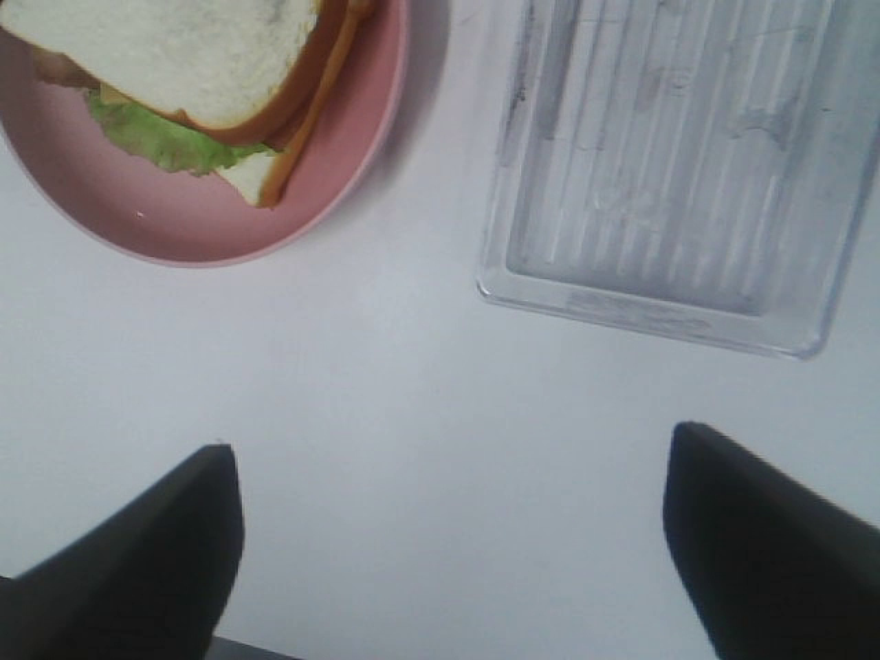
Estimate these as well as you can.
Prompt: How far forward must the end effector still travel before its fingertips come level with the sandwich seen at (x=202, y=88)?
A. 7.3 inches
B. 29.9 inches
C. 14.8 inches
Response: A. 7.3 inches

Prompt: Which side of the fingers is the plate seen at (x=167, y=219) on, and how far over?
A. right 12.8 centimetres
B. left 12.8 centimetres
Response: B. left 12.8 centimetres

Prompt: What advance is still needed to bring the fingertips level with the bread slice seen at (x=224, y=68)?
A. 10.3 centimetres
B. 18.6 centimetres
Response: B. 18.6 centimetres

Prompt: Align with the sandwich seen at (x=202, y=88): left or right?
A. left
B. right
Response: A. left

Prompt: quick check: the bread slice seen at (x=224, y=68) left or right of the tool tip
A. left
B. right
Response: A. left

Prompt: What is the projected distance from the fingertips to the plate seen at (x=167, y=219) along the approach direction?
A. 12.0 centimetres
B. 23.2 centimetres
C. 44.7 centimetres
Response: B. 23.2 centimetres

